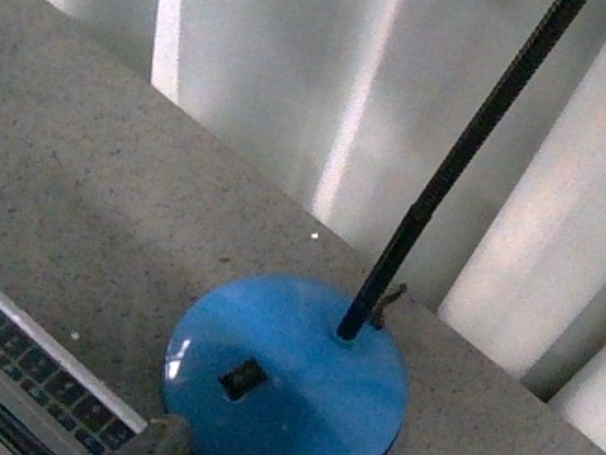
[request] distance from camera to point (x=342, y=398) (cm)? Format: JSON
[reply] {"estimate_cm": 40.5}
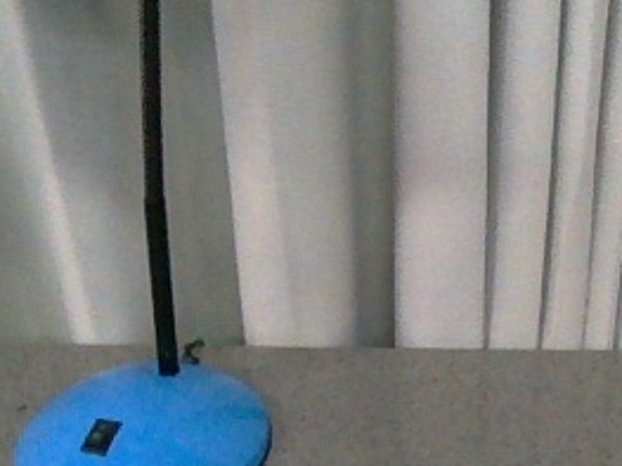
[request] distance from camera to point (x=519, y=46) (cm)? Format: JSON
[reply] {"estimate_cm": 51.9}
